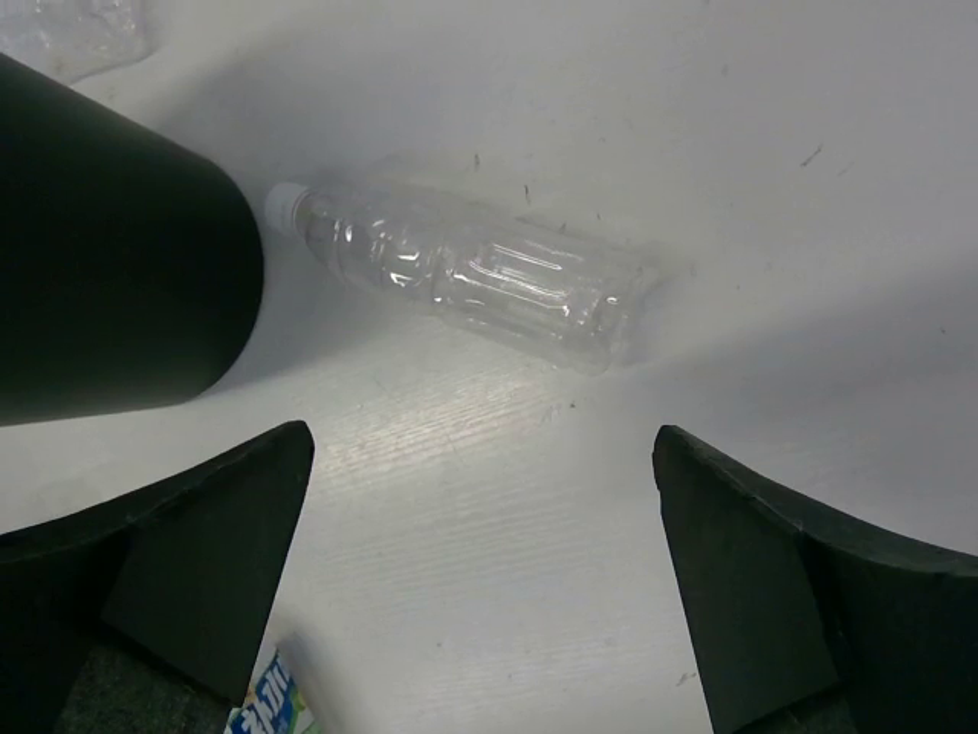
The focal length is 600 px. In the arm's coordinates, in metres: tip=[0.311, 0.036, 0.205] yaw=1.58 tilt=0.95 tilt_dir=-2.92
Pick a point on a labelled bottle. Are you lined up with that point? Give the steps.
Labelled bottle: pixel (552, 294)
Going straight down, the gripper lands at: (592, 412)
Error right in the picture ≈ -0.021 m
Error up in the picture ≈ 0.065 m
Picture right, in the arm's axes = (cos(yaw), sin(yaw)) = (cos(1.58), sin(1.58)) = (-0.009, 1.000)
Picture up, in the arm's axes = (-sin(yaw), cos(yaw)) = (-1.000, -0.009)
Move = error right × picture right + error up × picture up = -0.021 × (-0.009, 1.000) + 0.065 × (-1.000, -0.009) = (-0.065, -0.022) m
Target = tip + move = (0.311, 0.036) + (-0.065, -0.022) = (0.246, 0.014) m
Length of the move = √((-0.065)² + (-0.022)²) = 0.069 m
Lined up (within 0.02 m)? 0.069 ≥ 0.02, so no
